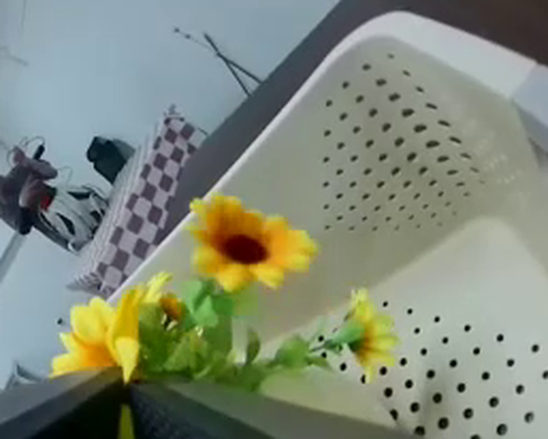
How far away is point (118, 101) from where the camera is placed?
246.4 cm

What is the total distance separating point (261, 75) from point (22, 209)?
1.849m

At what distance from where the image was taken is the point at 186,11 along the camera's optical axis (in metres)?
1.837

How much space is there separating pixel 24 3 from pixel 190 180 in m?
2.393

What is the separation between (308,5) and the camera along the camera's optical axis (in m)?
1.817

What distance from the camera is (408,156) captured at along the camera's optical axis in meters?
0.187

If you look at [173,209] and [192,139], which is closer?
[173,209]

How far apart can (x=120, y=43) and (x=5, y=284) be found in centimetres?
297.2

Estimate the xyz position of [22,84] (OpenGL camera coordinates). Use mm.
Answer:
(-2286, 1363, -2267)

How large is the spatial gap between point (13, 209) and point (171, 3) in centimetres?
167.8

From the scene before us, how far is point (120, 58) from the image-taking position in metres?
2.108

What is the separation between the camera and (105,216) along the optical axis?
160.2 centimetres

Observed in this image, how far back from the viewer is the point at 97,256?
1198mm

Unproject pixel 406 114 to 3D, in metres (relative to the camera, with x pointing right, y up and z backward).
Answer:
(0.068, 0.050, -0.168)

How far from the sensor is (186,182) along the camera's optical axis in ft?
2.351

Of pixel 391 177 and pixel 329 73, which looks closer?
pixel 329 73

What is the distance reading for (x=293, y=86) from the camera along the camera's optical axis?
1.666ft

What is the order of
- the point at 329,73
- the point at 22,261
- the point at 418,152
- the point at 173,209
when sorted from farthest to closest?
the point at 22,261 → the point at 173,209 → the point at 418,152 → the point at 329,73

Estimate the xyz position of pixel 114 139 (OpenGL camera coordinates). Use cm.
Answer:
(-153.3, 81.9, -287.2)

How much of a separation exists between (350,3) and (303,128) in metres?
0.407

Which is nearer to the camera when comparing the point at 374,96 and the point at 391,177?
the point at 374,96

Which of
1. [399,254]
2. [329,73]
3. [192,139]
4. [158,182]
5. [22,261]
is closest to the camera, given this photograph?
[329,73]

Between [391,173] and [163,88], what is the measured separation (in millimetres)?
2559
